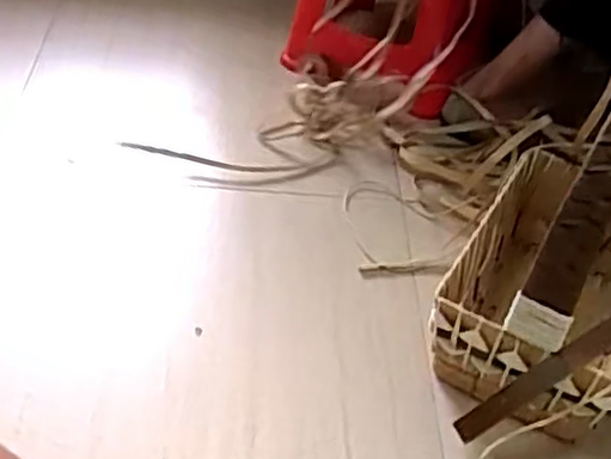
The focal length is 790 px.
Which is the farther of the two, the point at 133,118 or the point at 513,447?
the point at 133,118

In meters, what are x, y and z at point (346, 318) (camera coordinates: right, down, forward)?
(0.058, 0.127, 1.125)

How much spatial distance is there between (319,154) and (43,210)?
1.541ft

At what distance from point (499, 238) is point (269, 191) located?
355 millimetres

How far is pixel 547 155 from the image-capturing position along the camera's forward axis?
1074 millimetres

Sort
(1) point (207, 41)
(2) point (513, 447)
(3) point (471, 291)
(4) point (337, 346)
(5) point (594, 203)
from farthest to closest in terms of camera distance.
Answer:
1. (1) point (207, 41)
2. (4) point (337, 346)
3. (3) point (471, 291)
4. (2) point (513, 447)
5. (5) point (594, 203)

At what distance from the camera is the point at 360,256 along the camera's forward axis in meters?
1.118

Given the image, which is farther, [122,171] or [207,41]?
[207,41]

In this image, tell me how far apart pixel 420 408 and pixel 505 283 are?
211 mm

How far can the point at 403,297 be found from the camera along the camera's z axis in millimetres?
1092

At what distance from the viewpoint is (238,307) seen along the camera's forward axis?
121.3 centimetres

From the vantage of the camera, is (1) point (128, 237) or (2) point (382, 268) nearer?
(2) point (382, 268)

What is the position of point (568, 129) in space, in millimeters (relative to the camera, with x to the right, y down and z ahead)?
(407, -155, 1214)

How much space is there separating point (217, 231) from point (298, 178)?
0.490ft

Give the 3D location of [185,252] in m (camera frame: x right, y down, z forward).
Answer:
(-0.184, 0.036, 1.221)

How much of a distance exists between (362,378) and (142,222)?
1.394 ft

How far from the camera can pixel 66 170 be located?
1268 millimetres

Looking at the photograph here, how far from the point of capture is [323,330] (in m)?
1.146

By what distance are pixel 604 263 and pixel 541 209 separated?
0.115 m

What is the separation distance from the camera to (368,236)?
1139mm

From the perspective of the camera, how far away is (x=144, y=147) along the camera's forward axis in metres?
1.197

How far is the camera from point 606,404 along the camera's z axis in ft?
2.692

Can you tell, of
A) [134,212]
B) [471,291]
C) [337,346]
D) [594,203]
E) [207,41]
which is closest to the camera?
[594,203]
